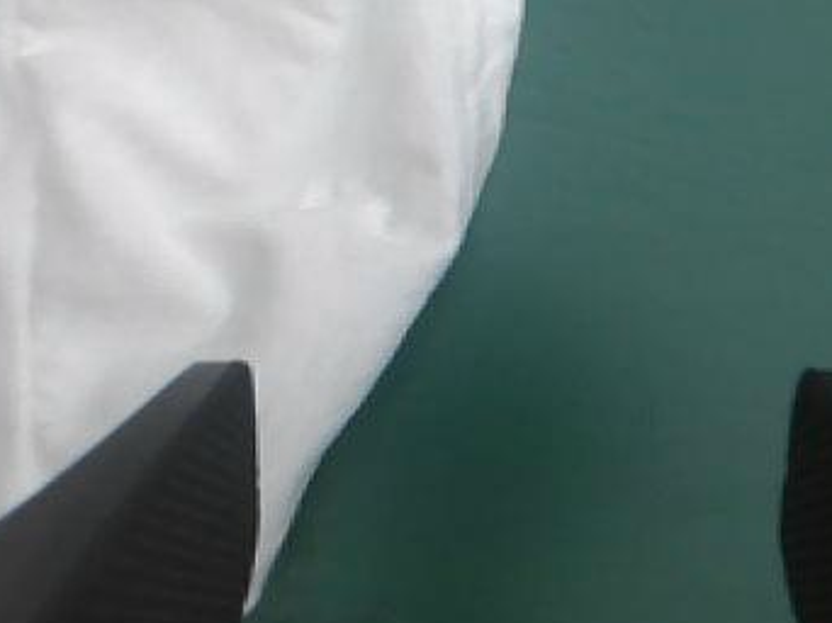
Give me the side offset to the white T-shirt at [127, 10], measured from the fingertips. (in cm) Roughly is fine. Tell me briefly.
Should be 9 cm to the left.
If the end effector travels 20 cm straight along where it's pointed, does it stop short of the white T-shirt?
no
